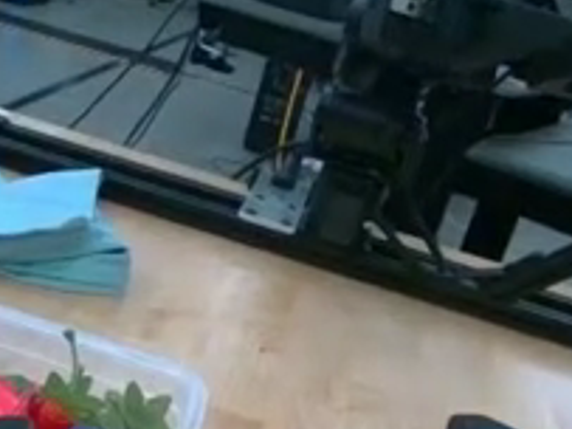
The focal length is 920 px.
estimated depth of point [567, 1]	62.6 cm
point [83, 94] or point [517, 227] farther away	point [83, 94]
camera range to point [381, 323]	70.4 cm
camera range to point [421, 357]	66.1 cm
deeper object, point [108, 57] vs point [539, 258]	point [108, 57]
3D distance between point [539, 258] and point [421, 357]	17.8 cm
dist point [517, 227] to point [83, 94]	338.2 cm
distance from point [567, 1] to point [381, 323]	25.4 cm
